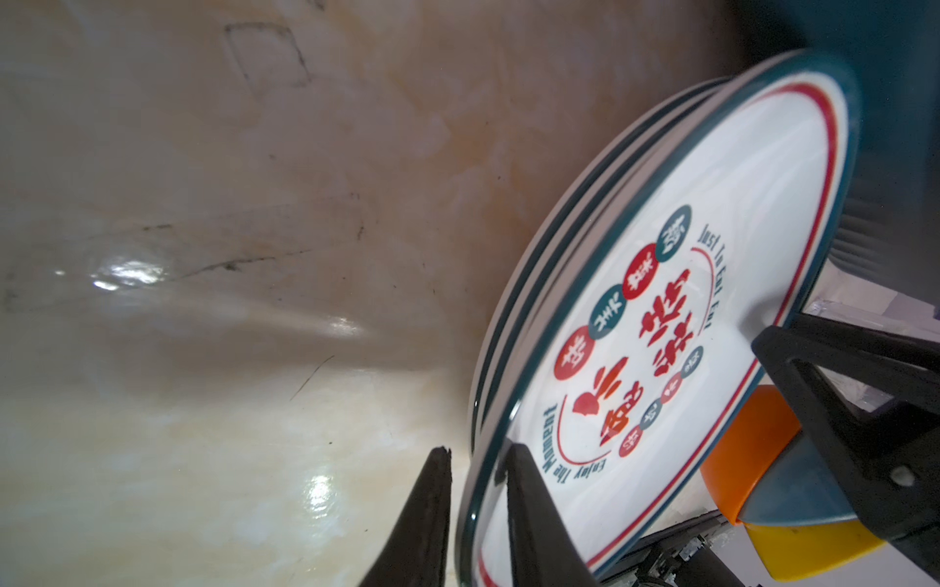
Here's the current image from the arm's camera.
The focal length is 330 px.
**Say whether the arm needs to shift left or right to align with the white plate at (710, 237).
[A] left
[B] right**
[B]

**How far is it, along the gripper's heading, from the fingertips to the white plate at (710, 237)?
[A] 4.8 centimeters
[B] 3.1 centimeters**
[A]

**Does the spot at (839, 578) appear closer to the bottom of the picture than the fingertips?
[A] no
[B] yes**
[B]

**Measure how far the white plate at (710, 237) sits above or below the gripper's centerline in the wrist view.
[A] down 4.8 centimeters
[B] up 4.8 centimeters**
[B]

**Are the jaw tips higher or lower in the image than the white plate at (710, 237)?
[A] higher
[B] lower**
[B]

